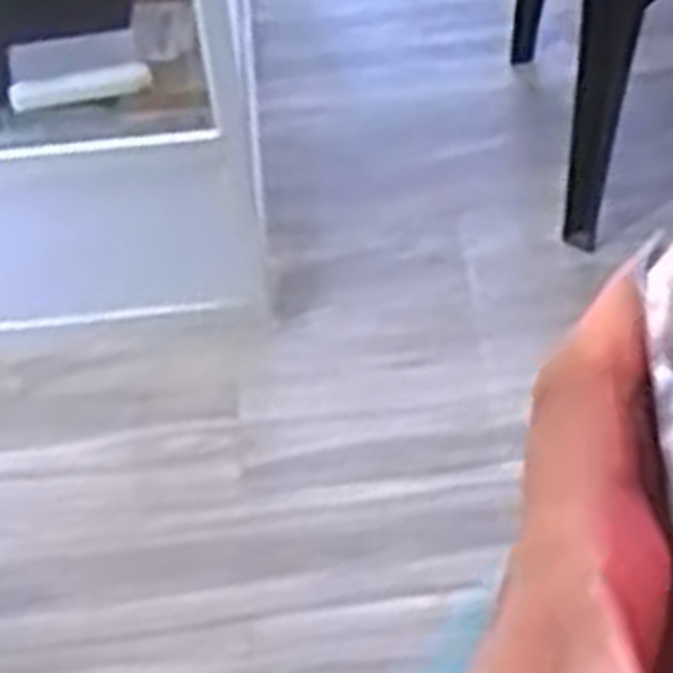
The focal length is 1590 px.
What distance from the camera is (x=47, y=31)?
1.642 metres

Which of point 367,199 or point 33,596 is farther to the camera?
point 367,199

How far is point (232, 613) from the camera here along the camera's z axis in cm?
162.8

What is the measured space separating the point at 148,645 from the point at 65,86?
576 millimetres

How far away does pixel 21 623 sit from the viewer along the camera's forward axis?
5.477ft

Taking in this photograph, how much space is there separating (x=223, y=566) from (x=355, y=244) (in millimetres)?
498

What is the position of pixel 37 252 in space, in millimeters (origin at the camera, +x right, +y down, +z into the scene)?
(-330, -94, 1785)

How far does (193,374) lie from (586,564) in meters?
1.590

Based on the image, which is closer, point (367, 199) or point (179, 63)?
point (179, 63)

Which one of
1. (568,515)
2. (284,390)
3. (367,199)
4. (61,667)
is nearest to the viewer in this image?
(568,515)

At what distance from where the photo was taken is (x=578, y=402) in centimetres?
31.2

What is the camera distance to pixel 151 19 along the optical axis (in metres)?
1.712

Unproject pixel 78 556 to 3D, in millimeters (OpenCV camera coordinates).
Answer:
(-271, 231, 1717)

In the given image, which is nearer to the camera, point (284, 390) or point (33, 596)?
point (33, 596)

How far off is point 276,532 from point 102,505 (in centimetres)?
20.3

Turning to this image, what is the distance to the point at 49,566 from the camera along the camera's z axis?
1711mm

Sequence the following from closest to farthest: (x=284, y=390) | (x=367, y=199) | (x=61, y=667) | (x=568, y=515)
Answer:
(x=568, y=515)
(x=61, y=667)
(x=284, y=390)
(x=367, y=199)

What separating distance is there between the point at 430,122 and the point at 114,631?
2.728 ft

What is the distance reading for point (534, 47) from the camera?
2.131m

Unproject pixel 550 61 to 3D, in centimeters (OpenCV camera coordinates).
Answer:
(29.0, -37.3, 212.1)

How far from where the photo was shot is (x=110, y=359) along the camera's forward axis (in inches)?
73.64

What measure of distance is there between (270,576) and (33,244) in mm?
457

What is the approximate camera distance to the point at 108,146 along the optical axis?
66.07 inches
